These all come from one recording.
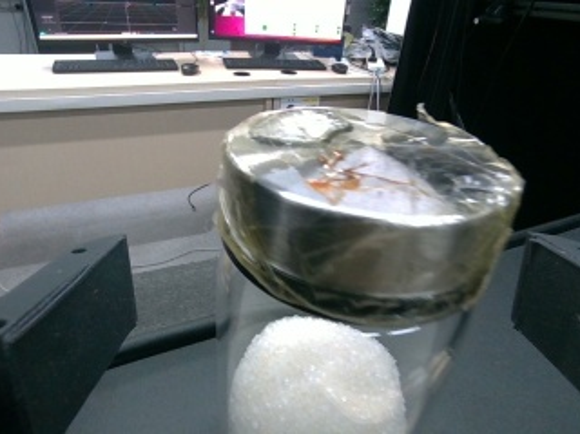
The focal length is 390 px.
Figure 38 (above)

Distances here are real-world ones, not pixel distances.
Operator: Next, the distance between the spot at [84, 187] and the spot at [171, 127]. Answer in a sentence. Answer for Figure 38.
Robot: Taking depth into account, the spot at [84, 187] and the spot at [171, 127] are 0.37 m apart.
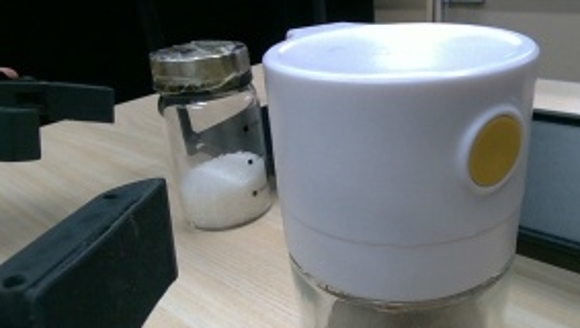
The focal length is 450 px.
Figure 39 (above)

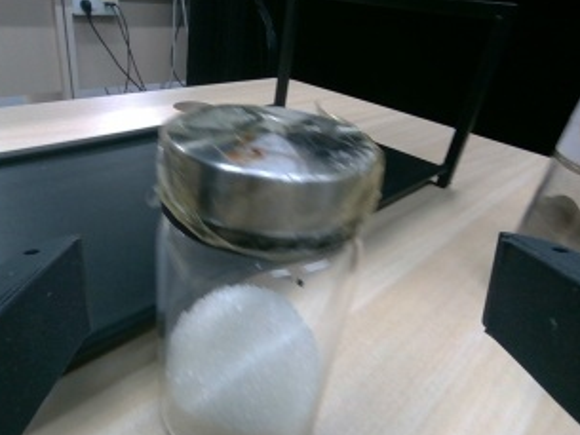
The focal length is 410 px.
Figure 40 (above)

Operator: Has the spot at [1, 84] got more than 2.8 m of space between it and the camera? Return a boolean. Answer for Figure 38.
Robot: false
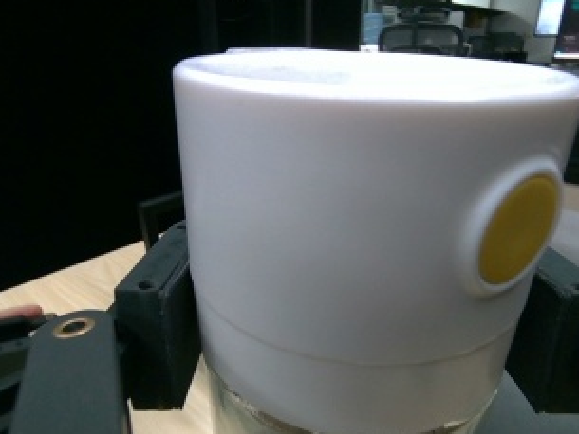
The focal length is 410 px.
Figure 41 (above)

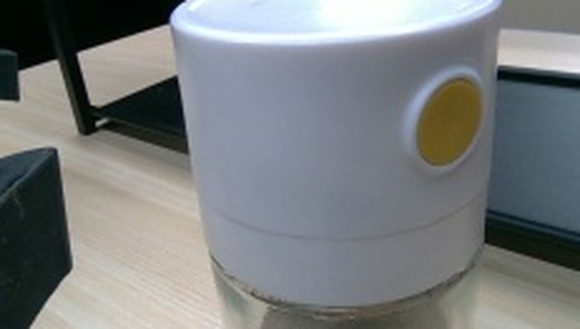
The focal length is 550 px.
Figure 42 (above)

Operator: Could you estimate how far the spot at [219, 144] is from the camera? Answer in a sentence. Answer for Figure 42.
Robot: The spot at [219, 144] sits 0.10 m from the camera.
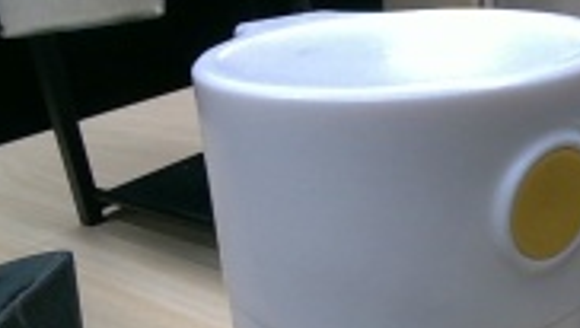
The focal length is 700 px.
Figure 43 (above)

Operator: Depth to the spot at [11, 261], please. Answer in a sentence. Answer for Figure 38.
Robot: In camera coordinates, the spot at [11, 261] has a depth of 1.62 m.
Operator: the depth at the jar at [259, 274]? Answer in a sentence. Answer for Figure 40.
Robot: Judging by eye, the jar at [259, 274] is 0.08 m from the camera.
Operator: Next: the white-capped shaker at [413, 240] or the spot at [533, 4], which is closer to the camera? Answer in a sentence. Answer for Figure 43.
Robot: Checking the white-capped shaker at [413, 240] against the spot at [533, 4], the one with less depth is the white-capped shaker at [413, 240].
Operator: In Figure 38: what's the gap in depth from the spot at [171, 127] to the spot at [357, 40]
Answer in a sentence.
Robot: Along the optical axis, the spot at [357, 40] lies beyond the spot at [171, 127] by 0.53 m.
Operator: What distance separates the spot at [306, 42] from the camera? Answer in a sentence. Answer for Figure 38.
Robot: The distance between the lens and the spot at [306, 42] is 1.85 m.
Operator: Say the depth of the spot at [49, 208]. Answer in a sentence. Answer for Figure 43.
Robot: The image puts the spot at [49, 208] at a depth of 0.46 m.
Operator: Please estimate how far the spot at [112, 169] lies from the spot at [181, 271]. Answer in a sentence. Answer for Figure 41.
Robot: The real-world distance between the spot at [112, 169] and the spot at [181, 271] is approximately 1.26 m.
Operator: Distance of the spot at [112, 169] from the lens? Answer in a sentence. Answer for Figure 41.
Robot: The estimated depth of the spot at [112, 169] from the camera is 1.23 m.
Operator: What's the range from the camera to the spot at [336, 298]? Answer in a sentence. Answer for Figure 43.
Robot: From where the picture was taken, the spot at [336, 298] is about 0.09 m away.
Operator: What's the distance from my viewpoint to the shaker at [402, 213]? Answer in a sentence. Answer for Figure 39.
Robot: The distance from the camera to the shaker at [402, 213] is 0.09 m.
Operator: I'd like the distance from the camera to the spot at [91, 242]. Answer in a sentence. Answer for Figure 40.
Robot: The spot at [91, 242] is at a depth of 0.19 m.
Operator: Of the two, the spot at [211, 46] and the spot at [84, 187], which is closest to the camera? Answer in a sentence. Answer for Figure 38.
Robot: Between the spot at [211, 46] and the spot at [84, 187], the one more in the foreground is the spot at [84, 187].
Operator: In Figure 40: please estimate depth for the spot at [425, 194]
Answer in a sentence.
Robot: The depth of the spot at [425, 194] is 0.31 m.
